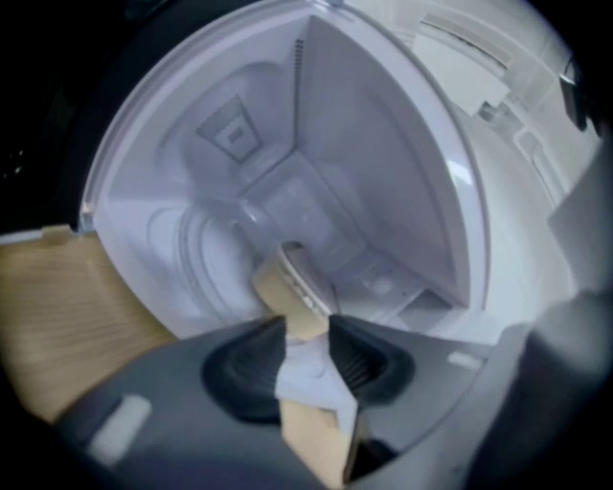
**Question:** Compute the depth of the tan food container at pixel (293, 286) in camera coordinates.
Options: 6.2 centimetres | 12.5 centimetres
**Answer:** 12.5 centimetres

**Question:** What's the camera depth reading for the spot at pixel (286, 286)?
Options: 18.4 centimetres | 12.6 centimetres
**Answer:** 12.6 centimetres

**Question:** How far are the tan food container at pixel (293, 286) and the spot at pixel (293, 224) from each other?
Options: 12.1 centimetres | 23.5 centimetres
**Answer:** 23.5 centimetres

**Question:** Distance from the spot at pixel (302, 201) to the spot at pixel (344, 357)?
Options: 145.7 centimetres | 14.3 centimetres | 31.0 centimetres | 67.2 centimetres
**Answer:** 31.0 centimetres

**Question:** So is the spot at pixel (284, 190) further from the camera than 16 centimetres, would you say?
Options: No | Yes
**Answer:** Yes

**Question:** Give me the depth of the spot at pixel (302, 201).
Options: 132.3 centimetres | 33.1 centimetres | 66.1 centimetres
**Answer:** 33.1 centimetres

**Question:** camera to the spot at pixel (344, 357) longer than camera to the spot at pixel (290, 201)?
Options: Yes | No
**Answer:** No

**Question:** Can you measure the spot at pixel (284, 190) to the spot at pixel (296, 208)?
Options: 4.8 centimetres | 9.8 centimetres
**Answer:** 4.8 centimetres

